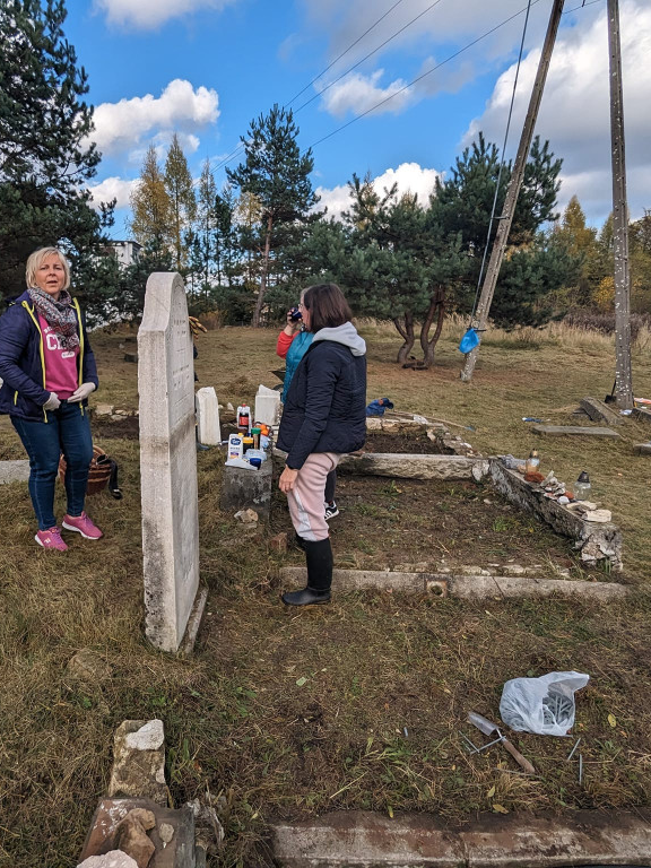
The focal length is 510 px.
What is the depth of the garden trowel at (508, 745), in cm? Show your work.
Edge pixels: (468, 712), (536, 771)
True span ≈ 40.8 cm
Span in the image = √((536 - 468)² + (771 - 712)²) = 90 px
Depth = focal length · true span / span in the image = 510 · 40.8 / 90 = 231.2 cm
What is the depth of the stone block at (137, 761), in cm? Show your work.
Edge pixels: (138, 720), (138, 798)
True span ≈ 29.3 cm
Span in the image = 798 - 720 = 78 px
Depth = focal length · true span / span in the image = 510 · 29.3 / 78 = 191.6 cm
